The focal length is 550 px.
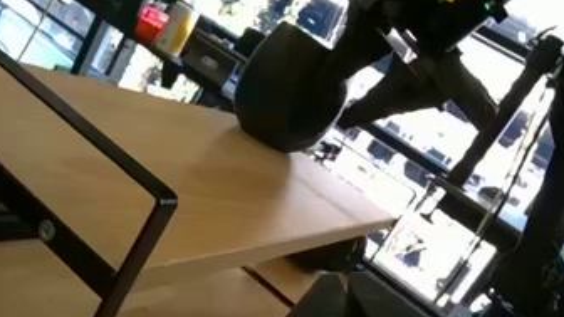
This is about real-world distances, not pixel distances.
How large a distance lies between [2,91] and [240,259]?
0.479 ft

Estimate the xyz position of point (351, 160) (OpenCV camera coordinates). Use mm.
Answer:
(423, 14, 3305)

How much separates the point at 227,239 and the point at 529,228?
20.29 inches

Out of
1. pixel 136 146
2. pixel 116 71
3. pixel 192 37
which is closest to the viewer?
pixel 136 146

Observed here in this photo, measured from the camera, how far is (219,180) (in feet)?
1.132

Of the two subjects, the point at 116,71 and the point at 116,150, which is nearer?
the point at 116,150

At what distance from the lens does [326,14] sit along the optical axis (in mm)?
3255

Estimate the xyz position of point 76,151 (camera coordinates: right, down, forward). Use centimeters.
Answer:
(-9.8, -0.3, 26.0)

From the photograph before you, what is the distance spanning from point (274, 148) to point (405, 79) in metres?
0.155

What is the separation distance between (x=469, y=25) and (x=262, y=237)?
22.7cm

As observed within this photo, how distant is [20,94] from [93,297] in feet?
0.633

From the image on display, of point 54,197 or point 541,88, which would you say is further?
point 541,88

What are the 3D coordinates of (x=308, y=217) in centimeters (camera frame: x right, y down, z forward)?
(1.8, 4.1, 37.8)

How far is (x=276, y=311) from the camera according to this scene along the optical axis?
0.565 m

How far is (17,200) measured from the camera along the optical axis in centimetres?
20.3

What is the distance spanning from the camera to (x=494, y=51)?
300.4cm

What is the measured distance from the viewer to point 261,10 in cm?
338.5

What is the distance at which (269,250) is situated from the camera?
293 millimetres

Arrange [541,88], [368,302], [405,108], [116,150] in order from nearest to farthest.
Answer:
[368,302]
[116,150]
[405,108]
[541,88]

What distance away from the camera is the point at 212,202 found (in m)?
0.300

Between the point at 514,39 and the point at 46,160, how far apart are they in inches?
122.92

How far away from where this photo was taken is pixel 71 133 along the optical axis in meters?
0.278
